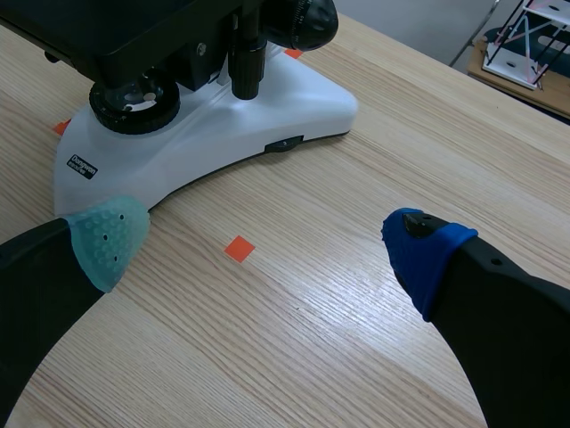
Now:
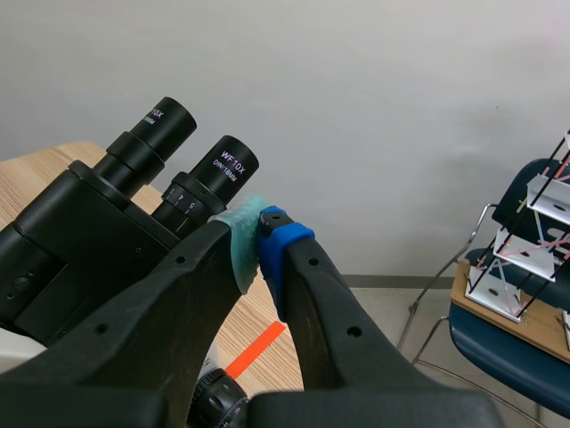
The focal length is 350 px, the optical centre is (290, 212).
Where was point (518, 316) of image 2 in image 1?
[535, 83]
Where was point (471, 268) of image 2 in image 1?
[489, 45]
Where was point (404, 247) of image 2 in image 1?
[413, 43]
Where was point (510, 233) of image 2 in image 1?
out of view
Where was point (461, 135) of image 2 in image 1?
out of view
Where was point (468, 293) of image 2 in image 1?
[486, 65]
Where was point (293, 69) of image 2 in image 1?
out of view
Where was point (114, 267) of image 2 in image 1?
out of view
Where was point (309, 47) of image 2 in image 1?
out of view
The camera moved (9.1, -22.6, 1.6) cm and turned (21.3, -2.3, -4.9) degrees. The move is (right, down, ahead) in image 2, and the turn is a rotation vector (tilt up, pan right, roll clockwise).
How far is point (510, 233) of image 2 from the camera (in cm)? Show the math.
In image 1: out of view, so can't triangulate
Depth by eye ≈ 98.1 cm
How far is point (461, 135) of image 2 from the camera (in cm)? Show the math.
In image 1: out of view, so can't triangulate
Depth by eye ≈ 110.9 cm
